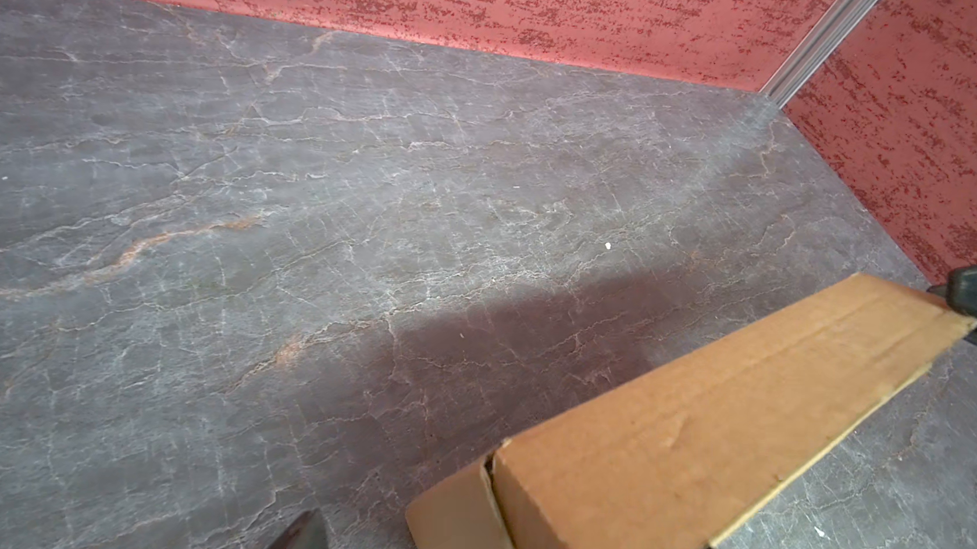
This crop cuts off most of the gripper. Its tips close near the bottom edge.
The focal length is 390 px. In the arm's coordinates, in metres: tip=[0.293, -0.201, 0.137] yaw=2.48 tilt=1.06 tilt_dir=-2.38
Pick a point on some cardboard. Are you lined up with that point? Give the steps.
Cardboard: pixel (637, 476)
Spot straight below the gripper: (481, 533)
Offset right in the image ~ 0.027 m
Offset up in the image ~ 0.008 m
Image right, in the arm's axes = (cos(yaw), sin(yaw)) = (cos(2.48), sin(2.48)) = (-0.789, 0.614)
Image up, in the arm's axes = (-sin(yaw), cos(yaw)) = (-0.614, -0.789)
Move = offset right * image right + offset up * image up = 0.027 * (-0.789, 0.614) + 0.008 * (-0.614, -0.789) = (-0.026, 0.010) m
Target = tip + move = (0.293, -0.201) + (-0.026, 0.010) = (0.267, -0.191) m
Length of the move = sqrt((-0.026)**2 + 0.010**2) = 0.028 m
Lined up (within 0.02 m)? 0.028 >= 0.02, so no
